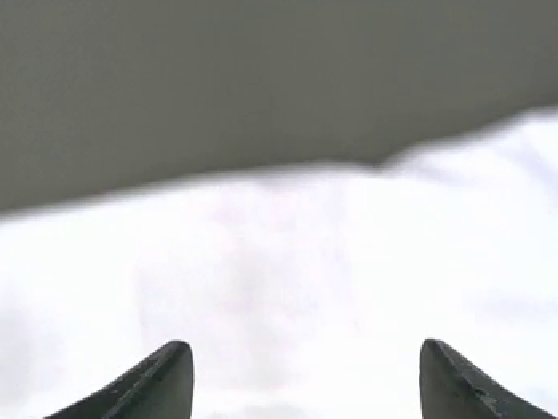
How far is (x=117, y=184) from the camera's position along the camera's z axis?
368 mm

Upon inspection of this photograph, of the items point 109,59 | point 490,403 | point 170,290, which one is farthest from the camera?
point 109,59

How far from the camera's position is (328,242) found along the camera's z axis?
1.084 feet

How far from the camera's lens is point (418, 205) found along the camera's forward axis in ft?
1.056

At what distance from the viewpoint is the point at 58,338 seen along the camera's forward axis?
358 millimetres

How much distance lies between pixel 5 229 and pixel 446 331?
25.9 cm

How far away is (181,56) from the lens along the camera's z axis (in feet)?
1.217

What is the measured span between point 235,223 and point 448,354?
223 mm

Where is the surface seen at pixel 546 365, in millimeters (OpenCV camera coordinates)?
(131, 77, 294)

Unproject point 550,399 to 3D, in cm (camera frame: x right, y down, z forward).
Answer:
(13.3, 9.3, 29.1)

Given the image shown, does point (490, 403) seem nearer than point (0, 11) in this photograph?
Yes

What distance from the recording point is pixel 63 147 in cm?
38.1

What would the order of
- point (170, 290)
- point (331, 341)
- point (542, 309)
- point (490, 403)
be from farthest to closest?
point (170, 290), point (331, 341), point (542, 309), point (490, 403)

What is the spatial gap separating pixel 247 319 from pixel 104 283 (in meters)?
0.085

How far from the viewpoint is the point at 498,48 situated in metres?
0.324

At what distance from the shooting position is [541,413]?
0.094 m

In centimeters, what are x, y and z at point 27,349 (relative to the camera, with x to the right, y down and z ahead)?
(-14.3, 8.1, 36.2)

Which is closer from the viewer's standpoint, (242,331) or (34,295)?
(242,331)

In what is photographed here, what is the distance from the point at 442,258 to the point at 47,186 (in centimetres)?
23.2

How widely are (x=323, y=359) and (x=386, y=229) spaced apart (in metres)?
0.075

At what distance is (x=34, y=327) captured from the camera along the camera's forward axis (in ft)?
1.190

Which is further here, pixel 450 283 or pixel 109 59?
pixel 109 59

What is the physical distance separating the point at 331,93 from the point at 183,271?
0.126m
